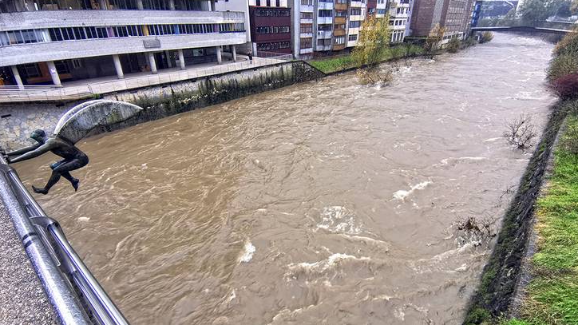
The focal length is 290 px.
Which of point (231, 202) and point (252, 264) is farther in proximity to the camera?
point (231, 202)

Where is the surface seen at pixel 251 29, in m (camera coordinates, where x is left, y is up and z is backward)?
(4.82, 16.93, -36.77)

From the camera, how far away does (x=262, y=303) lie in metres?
9.02

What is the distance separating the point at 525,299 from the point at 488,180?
10.1 m

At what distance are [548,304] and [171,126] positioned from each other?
2383 cm

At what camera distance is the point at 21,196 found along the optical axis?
5128mm

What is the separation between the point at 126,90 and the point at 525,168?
27.4m

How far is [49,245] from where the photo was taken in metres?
3.69

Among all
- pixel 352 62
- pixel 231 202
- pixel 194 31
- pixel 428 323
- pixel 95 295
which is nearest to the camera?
pixel 95 295

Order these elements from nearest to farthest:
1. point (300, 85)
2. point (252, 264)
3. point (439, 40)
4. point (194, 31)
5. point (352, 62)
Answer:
point (252, 264) < point (194, 31) < point (300, 85) < point (352, 62) < point (439, 40)

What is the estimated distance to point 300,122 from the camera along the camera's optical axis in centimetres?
2368

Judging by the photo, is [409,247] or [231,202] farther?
[231,202]

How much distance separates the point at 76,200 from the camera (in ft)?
46.7

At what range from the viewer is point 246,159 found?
18.0 meters

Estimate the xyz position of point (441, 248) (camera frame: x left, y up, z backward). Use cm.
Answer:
(-567, -321, -1076)

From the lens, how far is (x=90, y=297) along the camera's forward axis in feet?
9.88

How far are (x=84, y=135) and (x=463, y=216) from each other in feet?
45.7

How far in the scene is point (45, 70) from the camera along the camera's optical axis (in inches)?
975

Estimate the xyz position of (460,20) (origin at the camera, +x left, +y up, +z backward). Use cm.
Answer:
(-4506, 3738, -7595)

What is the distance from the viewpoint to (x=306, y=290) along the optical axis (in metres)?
9.39

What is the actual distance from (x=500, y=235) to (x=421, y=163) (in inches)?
259

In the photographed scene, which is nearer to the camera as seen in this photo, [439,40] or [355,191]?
[355,191]

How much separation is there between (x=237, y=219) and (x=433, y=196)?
363 inches
